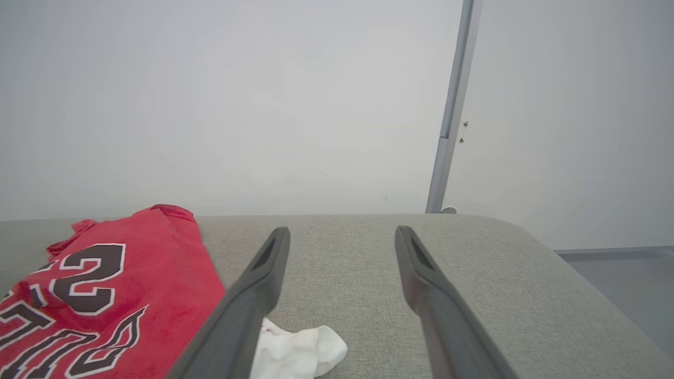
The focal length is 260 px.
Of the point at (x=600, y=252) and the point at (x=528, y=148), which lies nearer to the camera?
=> the point at (x=528, y=148)
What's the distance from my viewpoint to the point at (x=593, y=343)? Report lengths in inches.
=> It's roughly 9.4 inches from the lens.
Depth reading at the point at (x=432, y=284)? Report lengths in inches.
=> Approximately 2.9 inches.
